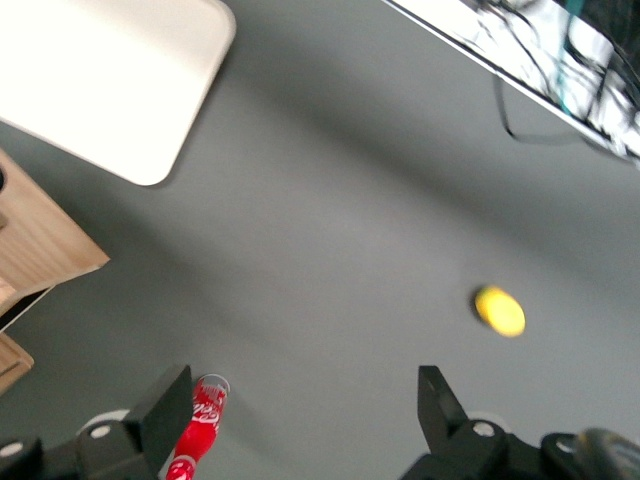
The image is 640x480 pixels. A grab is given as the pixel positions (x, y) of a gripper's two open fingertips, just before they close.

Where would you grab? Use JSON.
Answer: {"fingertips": [[483, 327], [516, 295]]}

